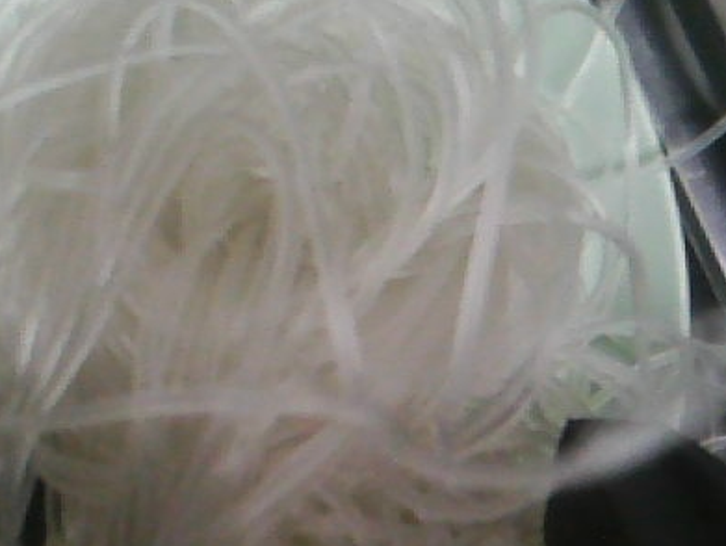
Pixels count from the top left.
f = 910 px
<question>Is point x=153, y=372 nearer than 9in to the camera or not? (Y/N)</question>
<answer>Y</answer>
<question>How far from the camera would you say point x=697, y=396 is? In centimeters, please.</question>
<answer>~16.7cm</answer>
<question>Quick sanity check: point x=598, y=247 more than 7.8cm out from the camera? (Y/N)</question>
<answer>Y</answer>
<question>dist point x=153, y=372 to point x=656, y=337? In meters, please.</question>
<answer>~0.084m</answer>
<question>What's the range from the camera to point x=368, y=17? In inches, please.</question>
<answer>~5.3in</answer>
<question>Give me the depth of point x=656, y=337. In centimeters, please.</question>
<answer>~15.0cm</answer>
